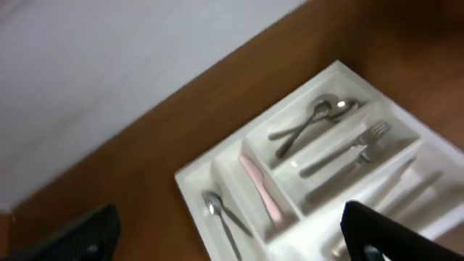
the tray at x=301, y=241 L/R	right
the utensil handle at x=313, y=167 horizontal side vs hand	right
